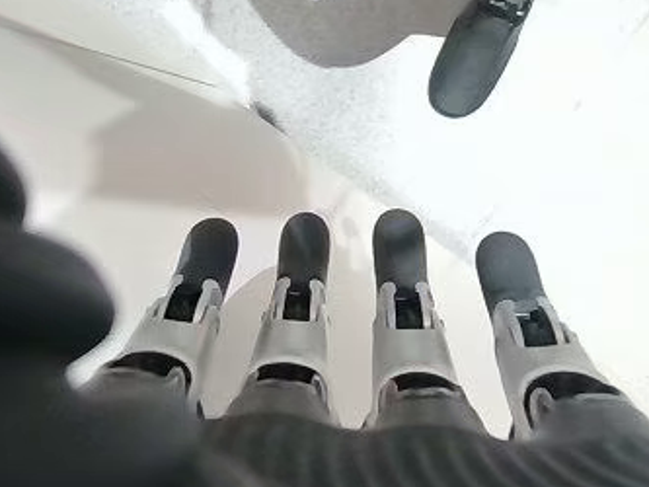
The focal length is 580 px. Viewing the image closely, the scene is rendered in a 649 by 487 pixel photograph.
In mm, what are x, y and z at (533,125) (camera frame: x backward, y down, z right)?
(-587, -115, 206)

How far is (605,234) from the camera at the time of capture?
595 millimetres

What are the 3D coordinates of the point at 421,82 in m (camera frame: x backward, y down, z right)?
(-0.591, -0.160, 0.098)

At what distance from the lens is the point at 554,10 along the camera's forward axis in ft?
1.87

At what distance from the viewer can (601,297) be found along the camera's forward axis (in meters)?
0.60

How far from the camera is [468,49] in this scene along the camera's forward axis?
55.1cm

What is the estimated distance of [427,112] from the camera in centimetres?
59.5

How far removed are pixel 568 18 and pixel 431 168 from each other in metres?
0.19

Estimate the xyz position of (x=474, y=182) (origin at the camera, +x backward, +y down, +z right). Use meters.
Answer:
(-0.601, -0.061, 0.152)

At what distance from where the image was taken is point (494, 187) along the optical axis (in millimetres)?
600

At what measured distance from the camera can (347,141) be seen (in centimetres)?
60.8

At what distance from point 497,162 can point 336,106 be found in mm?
173

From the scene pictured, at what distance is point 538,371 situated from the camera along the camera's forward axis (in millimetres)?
91

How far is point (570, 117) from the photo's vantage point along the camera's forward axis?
58.2 centimetres
